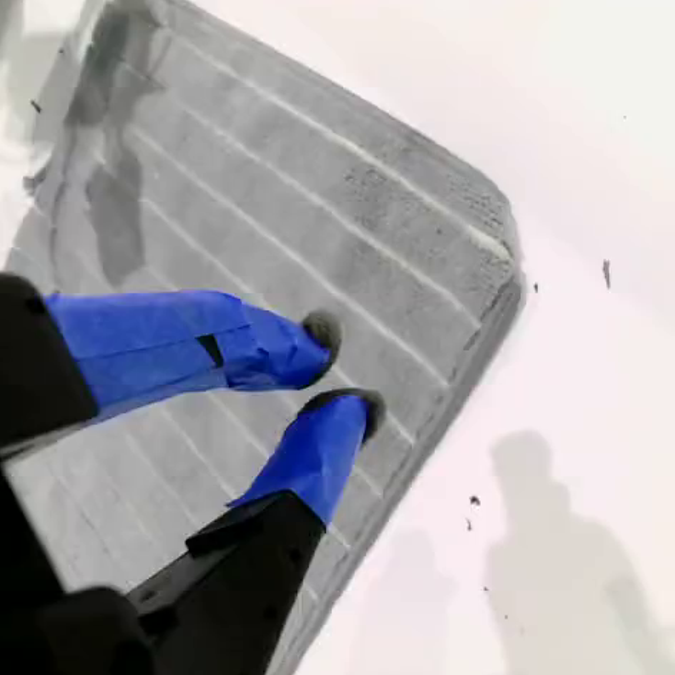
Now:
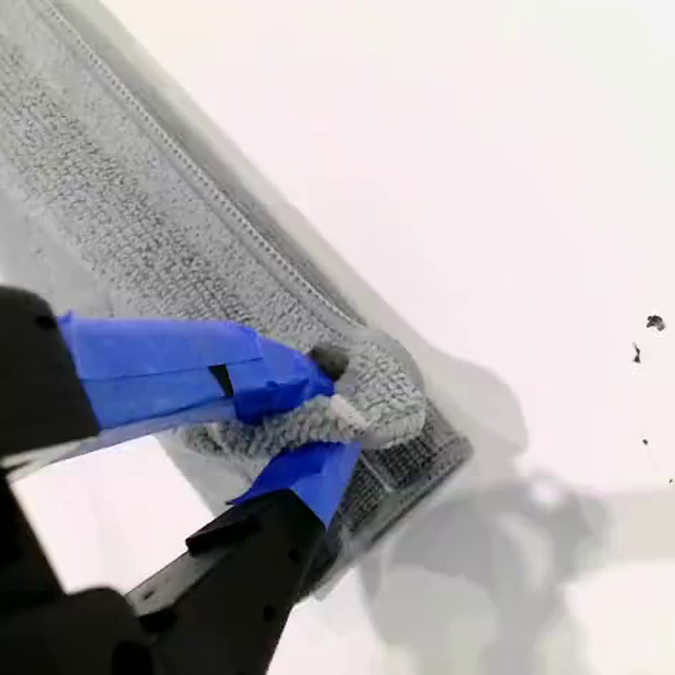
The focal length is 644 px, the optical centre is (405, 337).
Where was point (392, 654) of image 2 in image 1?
out of view
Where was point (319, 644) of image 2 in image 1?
out of view
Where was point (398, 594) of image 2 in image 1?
out of view
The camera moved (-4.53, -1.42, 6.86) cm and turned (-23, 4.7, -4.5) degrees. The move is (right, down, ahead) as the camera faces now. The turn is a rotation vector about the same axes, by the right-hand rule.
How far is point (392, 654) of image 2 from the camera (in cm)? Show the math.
Same point in image 1: out of view, so can't triangulate
Depth by eye ≈ 20.1 cm
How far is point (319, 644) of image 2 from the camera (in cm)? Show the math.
Same point in image 1: out of view, so can't triangulate
Depth by eye ≈ 21.3 cm
